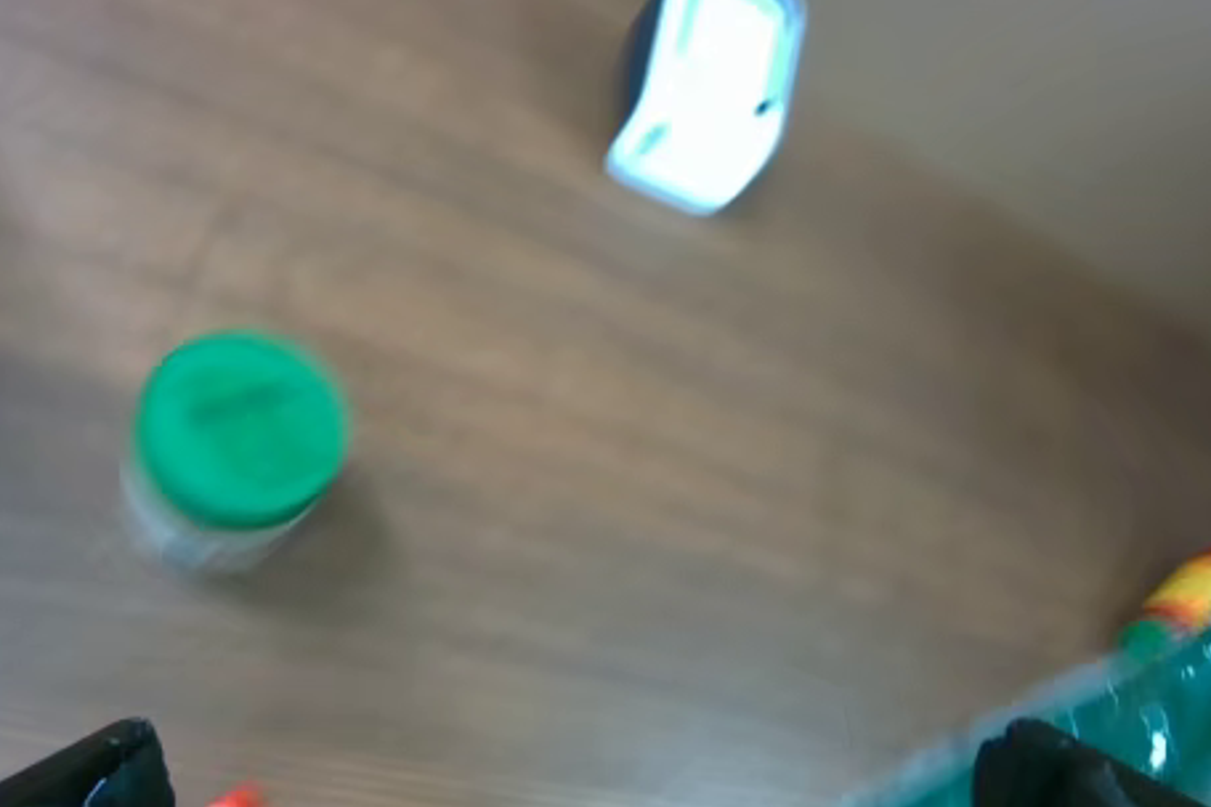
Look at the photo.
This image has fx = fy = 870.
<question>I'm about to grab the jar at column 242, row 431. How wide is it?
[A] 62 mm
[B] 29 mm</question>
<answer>[A]</answer>
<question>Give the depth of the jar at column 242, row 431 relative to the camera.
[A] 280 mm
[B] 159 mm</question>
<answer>[A]</answer>
